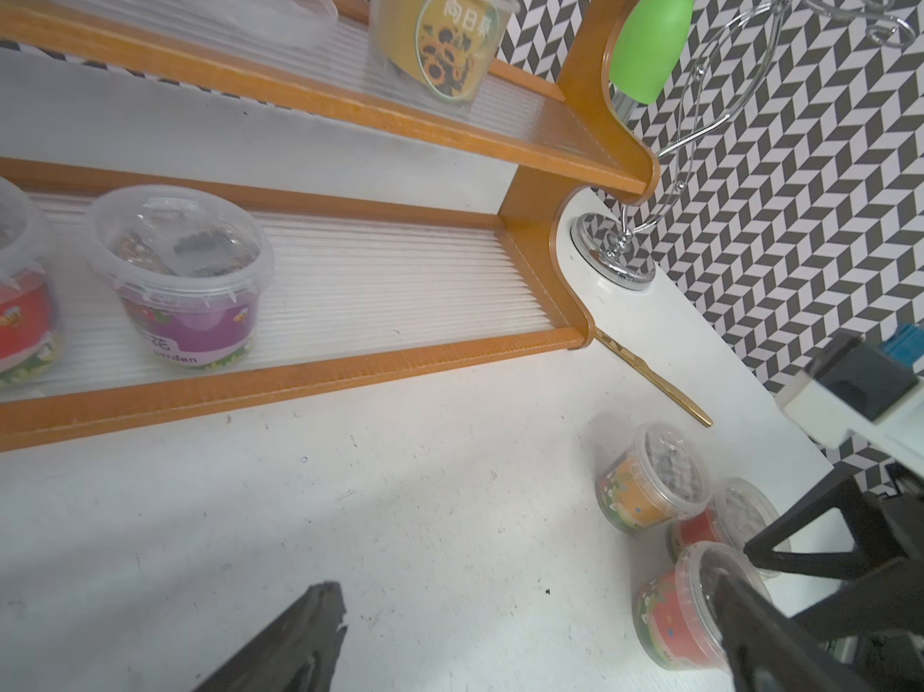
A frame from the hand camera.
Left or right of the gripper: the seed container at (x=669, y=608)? right
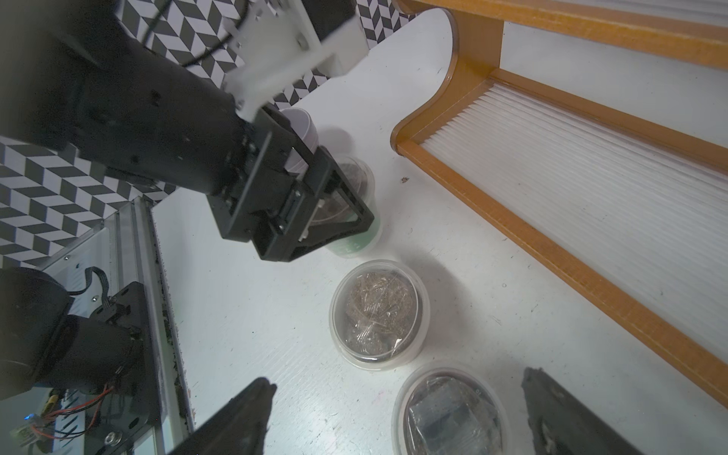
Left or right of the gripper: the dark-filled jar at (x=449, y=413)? right
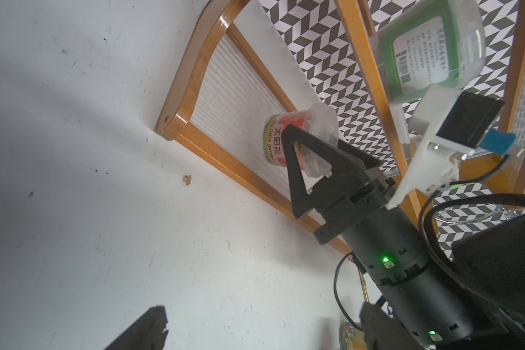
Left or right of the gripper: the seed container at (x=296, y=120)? right
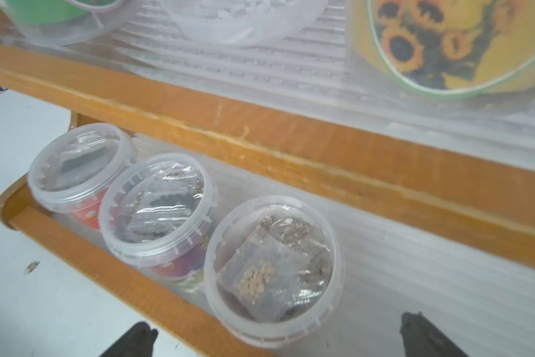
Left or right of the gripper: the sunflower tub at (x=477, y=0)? right
